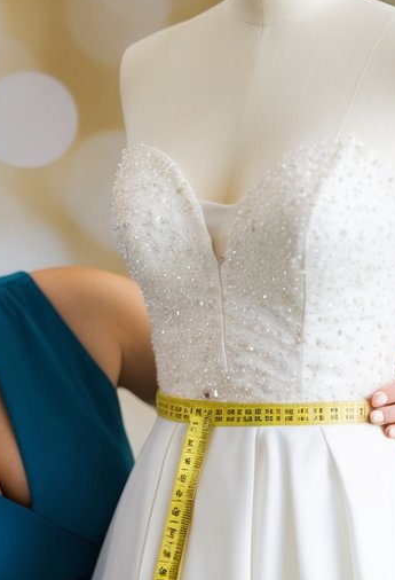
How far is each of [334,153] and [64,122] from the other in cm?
126

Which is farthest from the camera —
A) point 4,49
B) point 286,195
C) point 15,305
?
point 4,49

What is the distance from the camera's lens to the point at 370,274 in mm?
1576

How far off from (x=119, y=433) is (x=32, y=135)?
0.91m

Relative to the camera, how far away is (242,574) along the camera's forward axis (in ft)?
4.95

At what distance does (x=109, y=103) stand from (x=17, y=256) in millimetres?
364

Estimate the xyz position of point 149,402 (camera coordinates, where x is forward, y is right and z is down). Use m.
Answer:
(2.10, -0.08, 0.18)

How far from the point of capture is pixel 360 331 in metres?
1.60

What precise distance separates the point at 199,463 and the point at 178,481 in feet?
0.11

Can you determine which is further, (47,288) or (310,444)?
(47,288)

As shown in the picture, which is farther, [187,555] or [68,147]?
[68,147]

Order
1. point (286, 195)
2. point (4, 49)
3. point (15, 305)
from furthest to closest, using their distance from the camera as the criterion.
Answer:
point (4, 49) > point (15, 305) > point (286, 195)

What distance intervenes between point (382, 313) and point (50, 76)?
1.30 metres

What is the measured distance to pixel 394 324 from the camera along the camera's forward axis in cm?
164

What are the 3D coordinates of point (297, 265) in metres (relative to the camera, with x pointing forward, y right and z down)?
(1.54, 0.11, -0.03)

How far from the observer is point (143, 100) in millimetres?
1815

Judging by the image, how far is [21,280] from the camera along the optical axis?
201 centimetres

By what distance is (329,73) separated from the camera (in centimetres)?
163

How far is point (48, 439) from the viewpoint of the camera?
6.17ft

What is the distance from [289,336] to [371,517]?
0.76 feet

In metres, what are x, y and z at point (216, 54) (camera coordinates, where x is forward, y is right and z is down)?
(1.75, 0.02, -0.30)

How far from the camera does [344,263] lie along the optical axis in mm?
1552
